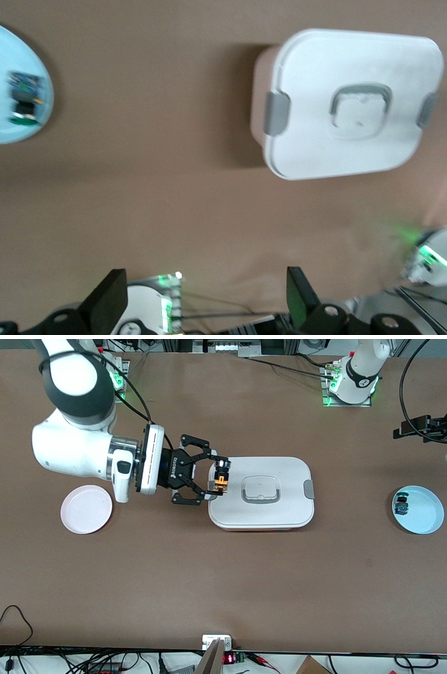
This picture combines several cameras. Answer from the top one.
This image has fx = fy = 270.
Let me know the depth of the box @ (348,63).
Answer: Approx. 40.5 cm
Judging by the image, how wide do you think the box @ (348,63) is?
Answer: Approx. 24.1 cm
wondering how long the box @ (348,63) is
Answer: Approx. 34.3 cm
